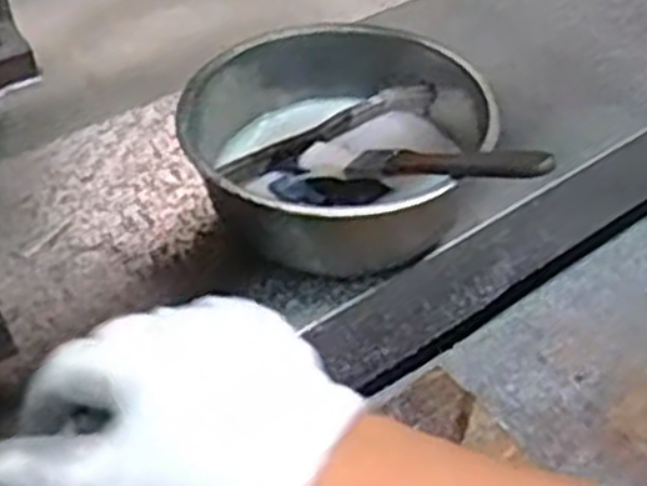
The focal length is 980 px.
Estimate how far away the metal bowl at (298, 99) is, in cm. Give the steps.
Opposite edges: (177, 138), (500, 138)
True size across the view ≈ 20.6 cm
Size in the image = 500 - 177 = 323 px
Depth = focal length * true size / size in the image = 980 * 20.6 / 323 = 62.5 cm
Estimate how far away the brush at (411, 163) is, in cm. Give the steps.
Opposite edges: (299, 164), (555, 164)
True size across the view ≈ 15.0 cm
Size in the image = 555 - 299 = 256 px
Depth = focal length * true size / size in the image = 980 * 15.0 / 256 = 57.4 cm
